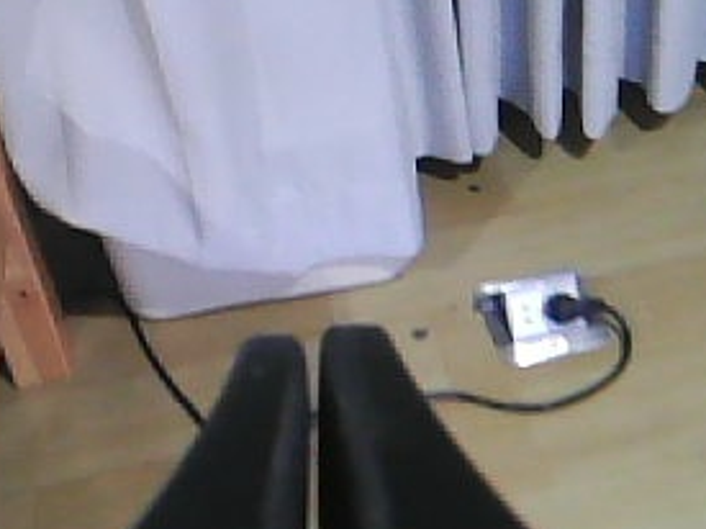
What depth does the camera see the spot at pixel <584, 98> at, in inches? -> I'd estimate 60.7 in.
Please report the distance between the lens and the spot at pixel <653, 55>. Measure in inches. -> Approximately 61.1 in.
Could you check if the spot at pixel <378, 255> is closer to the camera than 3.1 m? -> yes
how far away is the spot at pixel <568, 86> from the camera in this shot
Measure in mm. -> I'd estimate 1593 mm.
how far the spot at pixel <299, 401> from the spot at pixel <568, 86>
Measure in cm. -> Straight line: 153.3 cm.
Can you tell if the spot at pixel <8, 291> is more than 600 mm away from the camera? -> yes
